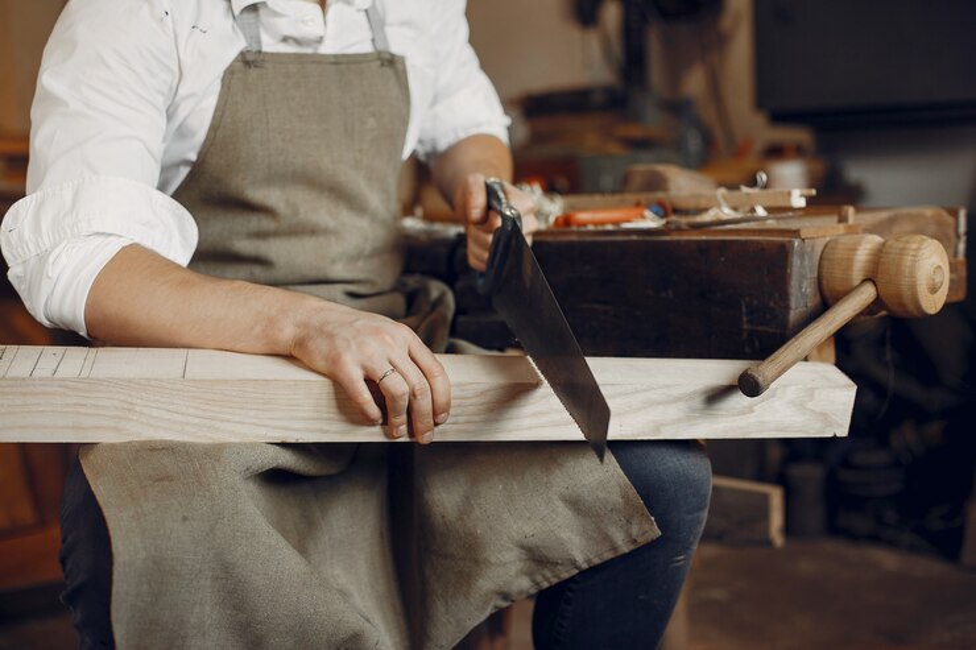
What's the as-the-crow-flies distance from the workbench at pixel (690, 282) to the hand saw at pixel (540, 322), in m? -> About 0.3 meters apart.
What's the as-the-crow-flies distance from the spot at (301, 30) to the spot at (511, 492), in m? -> About 0.8 meters apart.
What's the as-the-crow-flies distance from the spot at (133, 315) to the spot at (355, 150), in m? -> About 0.5 meters apart.
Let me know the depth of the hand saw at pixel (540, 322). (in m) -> It's roughly 2.1 meters from the lens.
